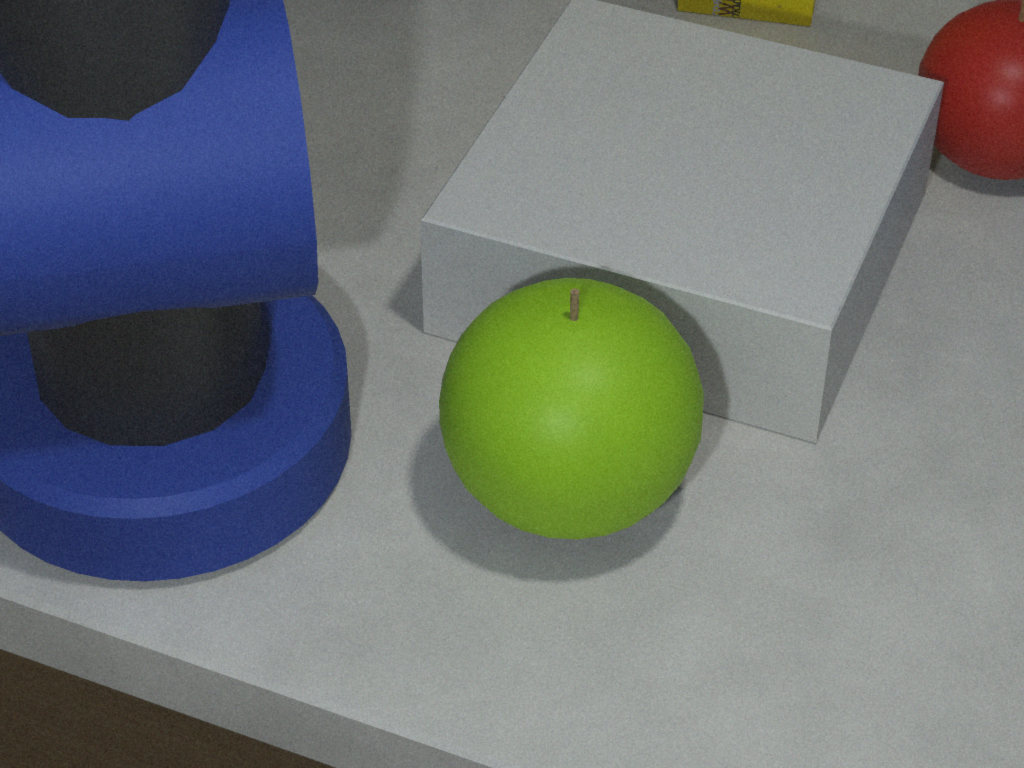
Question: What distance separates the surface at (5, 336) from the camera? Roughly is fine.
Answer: 69 cm

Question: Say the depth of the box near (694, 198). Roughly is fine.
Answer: 71 cm

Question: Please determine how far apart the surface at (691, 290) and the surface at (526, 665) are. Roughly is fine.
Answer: 13 cm

